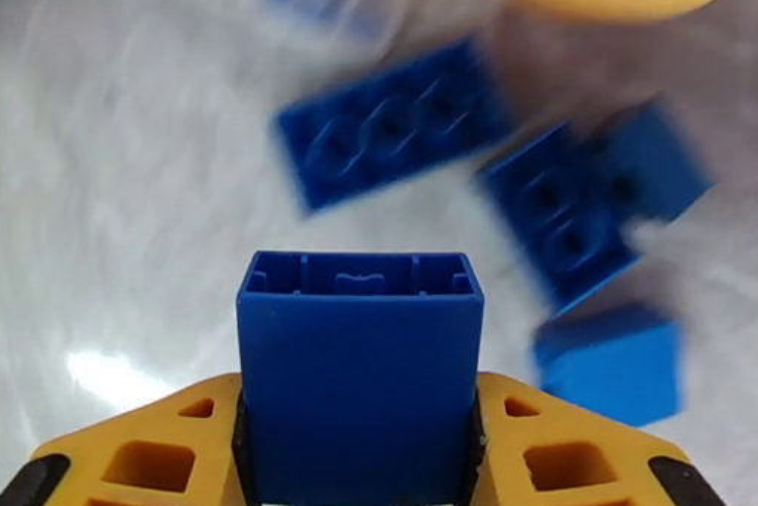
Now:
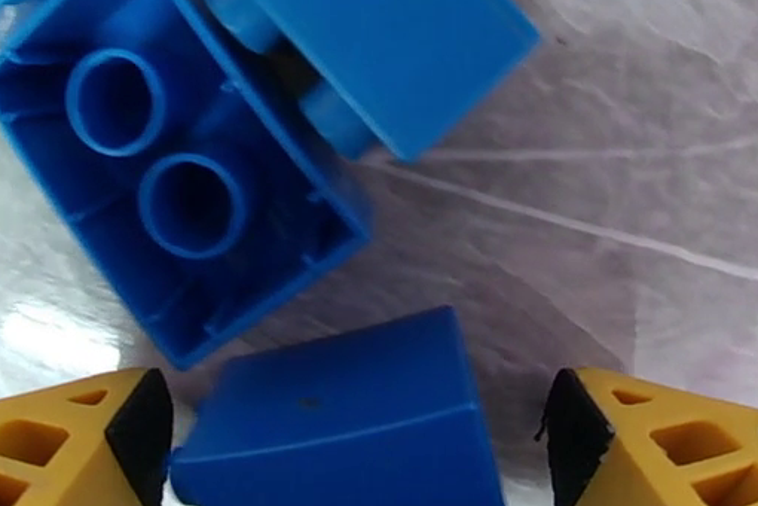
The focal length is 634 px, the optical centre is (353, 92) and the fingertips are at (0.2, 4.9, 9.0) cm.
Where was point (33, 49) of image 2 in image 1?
[504, 171]
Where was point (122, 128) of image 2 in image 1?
[541, 211]
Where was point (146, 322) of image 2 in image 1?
[548, 294]
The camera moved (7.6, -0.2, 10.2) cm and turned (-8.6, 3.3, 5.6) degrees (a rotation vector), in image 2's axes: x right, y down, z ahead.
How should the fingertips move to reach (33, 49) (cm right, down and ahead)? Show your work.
Match in image 1: (504, 171)
Lens distortion: too large to triangulate
Estimated depth: about 7.5 cm
Right of the camera: about -4.2 cm
Down from the camera: about -0.6 cm
Offset = (right, down, depth) - fingertips = (-4.2, -0.6, 7.5) - (0.2, 4.9, 9.0) = (-4.4, -5.5, -1.5) cm
Between the fingers? no
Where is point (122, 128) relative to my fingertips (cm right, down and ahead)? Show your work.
Match in image 1: (541, 211)
Lens distortion: too large to triangulate
Estimated depth: about 7.7 cm
Right of the camera: about -3.0 cm
Down from the camera: about 0.5 cm
Offset = (right, down, depth) - fingertips = (-3.0, 0.5, 7.7) - (0.2, 4.9, 9.0) = (-3.2, -4.4, -1.3) cm
Between the fingers? no
